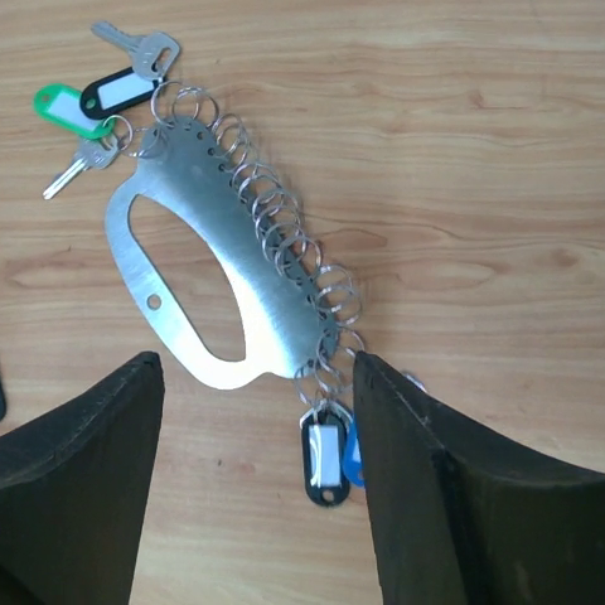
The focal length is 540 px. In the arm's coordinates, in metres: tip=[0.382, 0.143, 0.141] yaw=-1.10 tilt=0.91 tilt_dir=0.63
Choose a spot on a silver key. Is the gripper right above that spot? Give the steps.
Silver key: at (146, 47)
Where the gripper would land: (299, 339)
Gap right in the picture ~ -0.079 m
Gap up in the picture ~ 0.152 m
Picture right, in the arm's axes = (cos(yaw), sin(yaw)) = (cos(-1.10), sin(-1.10)) = (0.454, -0.891)
Picture up, in the arm's axes = (-sin(yaw), cos(yaw)) = (0.891, 0.454)
Move = gap right * picture right + gap up * picture up = -0.079 * (0.454, -0.891) + 0.152 * (0.891, 0.454) = (0.100, 0.139) m
Target = tip + move = (0.382, 0.143) + (0.100, 0.139) = (0.482, 0.282) m
Length of the move = sqrt(0.100**2 + 0.139**2) = 0.171 m
Lined up (within 0.02 m)? 0.171 >= 0.02, so no
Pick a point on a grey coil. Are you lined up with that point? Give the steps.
Grey coil: at (272, 204)
Where the gripper would land: (299, 339)
Gap right in the picture ~ -0.013 m
Gap up in the picture ~ 0.066 m
Picture right, in the arm's axes = (cos(yaw), sin(yaw)) = (cos(-1.10), sin(-1.10)) = (0.454, -0.891)
Picture up, in the arm's axes = (-sin(yaw), cos(yaw)) = (0.891, 0.454)
Move = gap right * picture right + gap up * picture up = -0.013 * (0.454, -0.891) + 0.066 * (0.891, 0.454) = (0.053, 0.042) m
Target = tip + move = (0.382, 0.143) + (0.053, 0.042) = (0.435, 0.185) m
Length of the move = sqrt(0.053**2 + 0.042**2) = 0.068 m
Lined up (within 0.02 m)? 0.068 >= 0.02, so no
